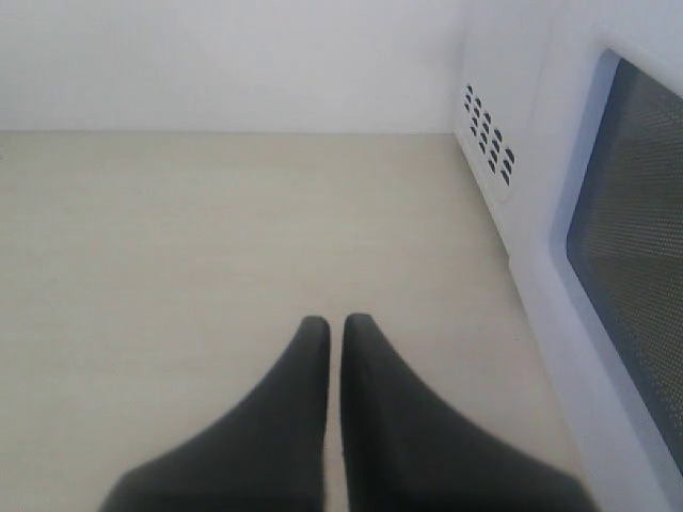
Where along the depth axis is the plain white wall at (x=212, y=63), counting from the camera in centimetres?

60.1 cm

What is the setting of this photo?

It shows a bare, pale tabletop or counter against a white wall, with a white appliance on the right.

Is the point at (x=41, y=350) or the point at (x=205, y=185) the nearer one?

the point at (x=41, y=350)

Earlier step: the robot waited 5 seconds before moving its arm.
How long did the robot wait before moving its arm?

5 seconds

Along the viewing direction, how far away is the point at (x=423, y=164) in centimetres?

59.4 cm

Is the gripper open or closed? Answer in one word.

Closed

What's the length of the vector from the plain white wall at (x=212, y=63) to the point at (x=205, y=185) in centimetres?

15.0 cm

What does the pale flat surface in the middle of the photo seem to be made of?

It seems to be made of light-coloured wood or a wood-look laminate.

